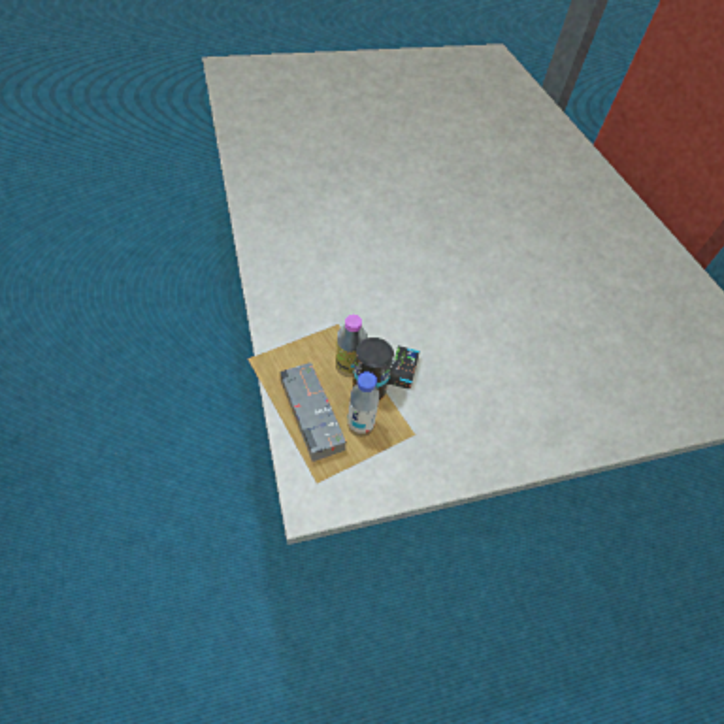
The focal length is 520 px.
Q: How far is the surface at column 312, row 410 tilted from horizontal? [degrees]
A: 0 deg.
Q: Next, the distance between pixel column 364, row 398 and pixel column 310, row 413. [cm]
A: 12 cm.
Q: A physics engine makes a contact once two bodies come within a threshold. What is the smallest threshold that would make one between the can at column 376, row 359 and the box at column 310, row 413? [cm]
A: 6 cm.
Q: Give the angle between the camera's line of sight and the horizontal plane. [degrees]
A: 53 deg.
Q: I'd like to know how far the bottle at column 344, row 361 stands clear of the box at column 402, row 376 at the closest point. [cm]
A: 5 cm.
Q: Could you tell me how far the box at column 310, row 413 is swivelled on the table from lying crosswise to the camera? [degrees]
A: 67 deg.
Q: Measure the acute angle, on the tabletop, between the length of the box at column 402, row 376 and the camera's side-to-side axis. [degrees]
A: 75 deg.
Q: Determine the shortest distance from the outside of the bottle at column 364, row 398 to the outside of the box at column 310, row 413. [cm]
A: 2 cm.
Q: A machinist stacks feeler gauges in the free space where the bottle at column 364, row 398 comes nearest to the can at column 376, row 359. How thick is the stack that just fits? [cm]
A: 2 cm.
